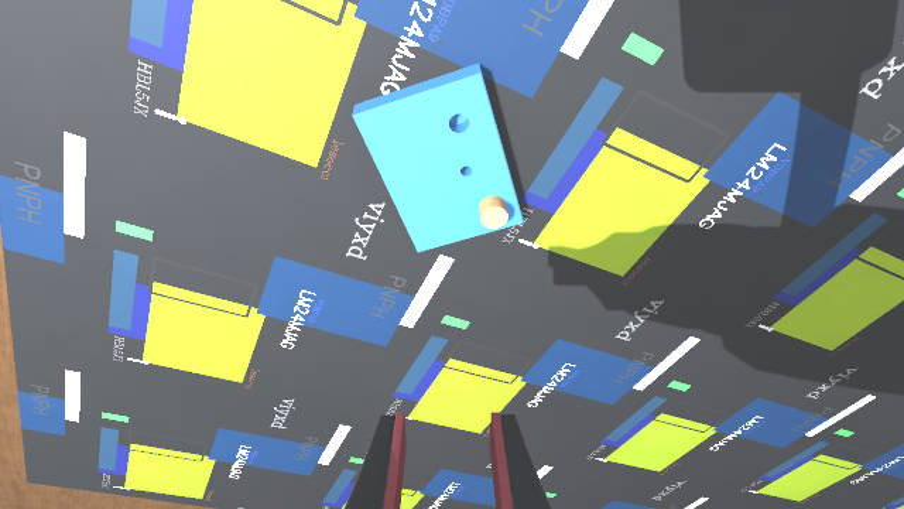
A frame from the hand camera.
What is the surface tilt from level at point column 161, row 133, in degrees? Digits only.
0

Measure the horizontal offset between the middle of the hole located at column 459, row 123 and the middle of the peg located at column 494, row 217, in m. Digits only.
0.040

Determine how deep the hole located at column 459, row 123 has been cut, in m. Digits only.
0.007

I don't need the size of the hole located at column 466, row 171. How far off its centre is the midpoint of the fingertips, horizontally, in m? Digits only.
0.012

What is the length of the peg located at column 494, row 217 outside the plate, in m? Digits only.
0.008

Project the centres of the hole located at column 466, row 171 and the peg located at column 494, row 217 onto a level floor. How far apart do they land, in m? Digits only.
0.021

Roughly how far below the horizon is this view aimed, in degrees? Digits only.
50

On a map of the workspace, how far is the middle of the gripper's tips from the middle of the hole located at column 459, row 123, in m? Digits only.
0.022

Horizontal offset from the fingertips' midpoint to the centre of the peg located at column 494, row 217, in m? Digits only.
0.029

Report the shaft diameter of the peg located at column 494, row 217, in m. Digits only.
0.011

